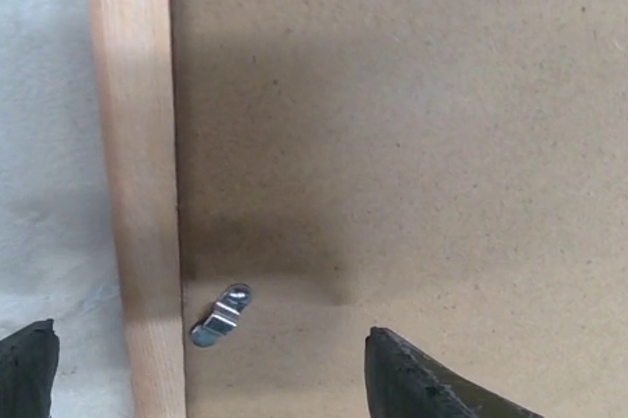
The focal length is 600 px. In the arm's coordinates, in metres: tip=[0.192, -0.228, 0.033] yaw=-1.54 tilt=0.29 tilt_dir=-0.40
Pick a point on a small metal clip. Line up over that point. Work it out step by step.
Small metal clip: at (232, 302)
Spot straight below the gripper: (206, 291)
Offset right in the picture ~ 0.007 m
Offset up in the picture ~ -0.004 m
Picture right, in the arm's axes = (cos(yaw), sin(yaw)) = (cos(-1.54), sin(-1.54)) = (0.031, -1.000)
Picture up, in the arm's axes = (-sin(yaw), cos(yaw)) = (1.000, 0.031)
Move = offset right * picture right + offset up * picture up = 0.007 * (0.031, -1.000) + (-0.004) * (1.000, 0.031) = (-0.004, -0.007) m
Target = tip + move = (0.192, -0.228) + (-0.004, -0.007) = (0.188, -0.235) m
Distance to move = sqrt((-0.004)**2 + (-0.007)**2) = 0.008 m
Lined up already (within 0.02 m)? 0.008 < 0.02, so yes
